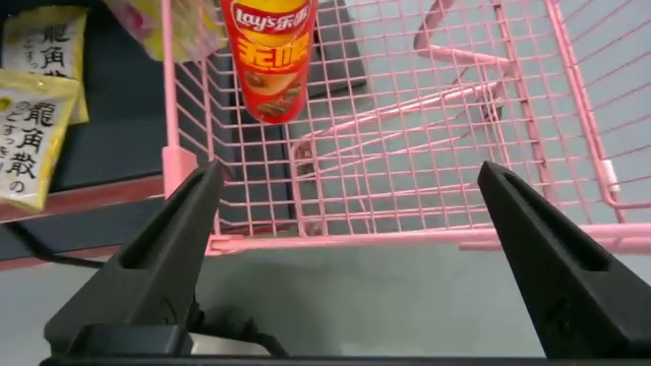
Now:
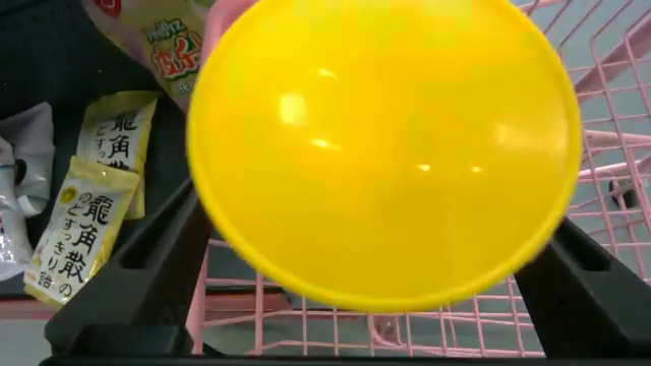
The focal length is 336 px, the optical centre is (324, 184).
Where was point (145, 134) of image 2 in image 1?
[79, 46]
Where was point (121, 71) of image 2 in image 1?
out of view
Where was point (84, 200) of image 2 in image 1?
[22, 108]
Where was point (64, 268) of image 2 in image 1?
[12, 168]
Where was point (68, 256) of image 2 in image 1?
[14, 158]
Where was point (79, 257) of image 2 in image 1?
[27, 157]
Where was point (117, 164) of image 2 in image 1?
[53, 73]
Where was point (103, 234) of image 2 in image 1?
[49, 134]
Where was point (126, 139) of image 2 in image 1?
[59, 50]
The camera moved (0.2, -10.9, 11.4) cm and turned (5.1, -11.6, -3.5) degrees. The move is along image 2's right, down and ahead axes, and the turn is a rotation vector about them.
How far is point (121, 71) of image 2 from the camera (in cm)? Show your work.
Match in image 1: out of view, so can't triangulate
Estimated depth ≈ 45.4 cm
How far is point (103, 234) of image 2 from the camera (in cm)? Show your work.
Match in image 1: (49, 134)
Lens distortion: small
Without the rotation = (49, 134) rotated by (-5.1, 11.6, 3.5) degrees = (152, 156)
Shift in y = 156 - 234 = -78 px
Pixels from centre = 156 - 184 = -28 px
Depth = (focal length × move down - pixels from centre × move ahead) / shift = (336 × (-10.9) - (-28) × 11.4) / (-78) = (-3662.4 - (-319.2)) / (-78) = -3343.2 / (-78) = 42.9 cm
